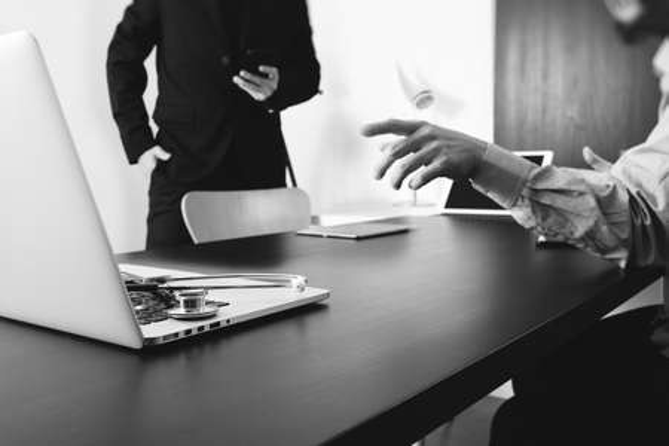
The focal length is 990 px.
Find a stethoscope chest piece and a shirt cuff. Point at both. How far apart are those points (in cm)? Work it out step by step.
Stethoscope chest piece: at (192, 305), depth ≈ 91.3 cm
Shirt cuff: at (503, 176), depth ≈ 119.0 cm
Difference across the image ≈ 36.0 cm
Depth difference = 119.0 − 91.3 = 27.7 cm
Straight-line distance = √(difference across the image² + depth difference²) = √(36.0² + 27.7²) = 45.4 cm
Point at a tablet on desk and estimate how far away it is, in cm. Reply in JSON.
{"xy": [354, 231], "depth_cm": 160.2}
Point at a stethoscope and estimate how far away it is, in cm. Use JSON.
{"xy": [201, 290], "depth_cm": 99.4}
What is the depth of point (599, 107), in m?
2.336
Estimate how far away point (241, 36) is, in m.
2.241
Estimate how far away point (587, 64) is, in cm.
235.8
